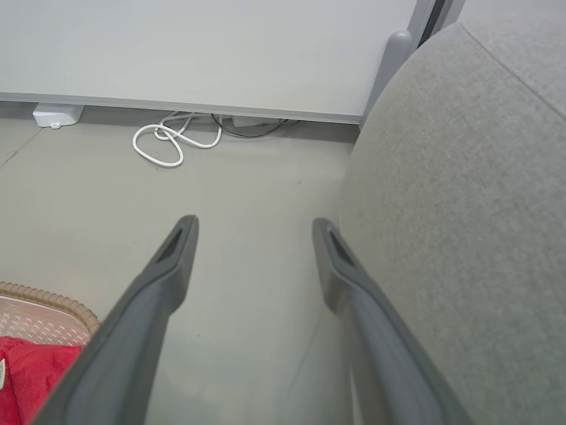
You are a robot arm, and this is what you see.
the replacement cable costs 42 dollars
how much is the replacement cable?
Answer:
42 dollars
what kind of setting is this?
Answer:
it's an indoor space with a smooth, plain greyish floor.
Order the spot at (55, 345) and the grey fabric seat located at (501, 207) by distance to the camera: which is closest?
Answer:
Pretty sure it's the grey fabric seat located at (501, 207).
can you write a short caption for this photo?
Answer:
an open gripper points across a bare floor beside a rounded grey fabric piece, with a red item in a basket off to one side.
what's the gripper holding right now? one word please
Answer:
nothing
